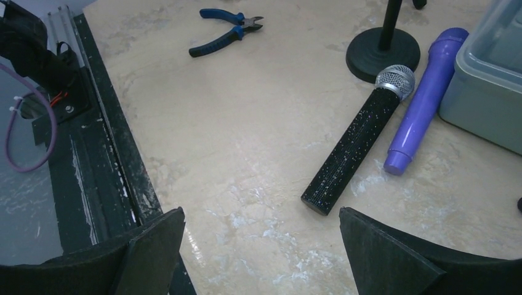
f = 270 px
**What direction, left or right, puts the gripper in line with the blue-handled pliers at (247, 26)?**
Left.

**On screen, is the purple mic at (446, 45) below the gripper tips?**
No.

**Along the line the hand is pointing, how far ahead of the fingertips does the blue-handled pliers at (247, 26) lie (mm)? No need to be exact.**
443 mm.

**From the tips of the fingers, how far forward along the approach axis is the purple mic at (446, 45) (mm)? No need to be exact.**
279 mm.

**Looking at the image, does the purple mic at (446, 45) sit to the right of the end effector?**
Yes.

